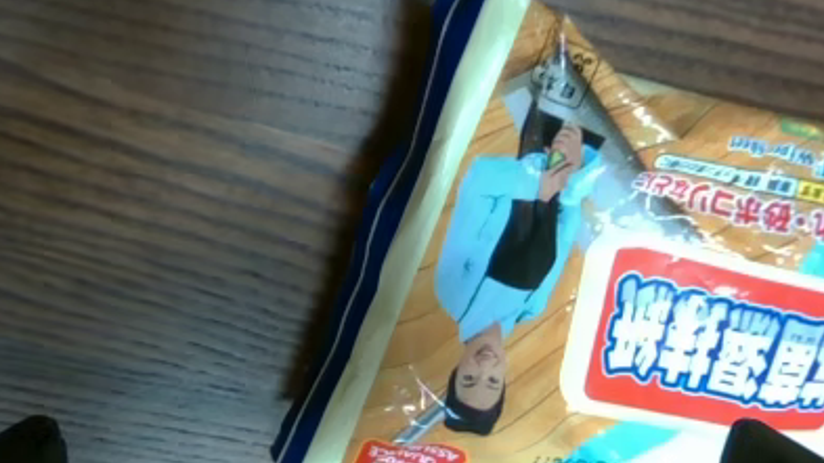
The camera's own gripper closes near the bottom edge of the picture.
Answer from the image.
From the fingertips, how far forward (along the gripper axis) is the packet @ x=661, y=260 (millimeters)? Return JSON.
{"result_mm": 77}
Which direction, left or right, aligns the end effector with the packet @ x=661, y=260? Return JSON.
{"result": "right"}
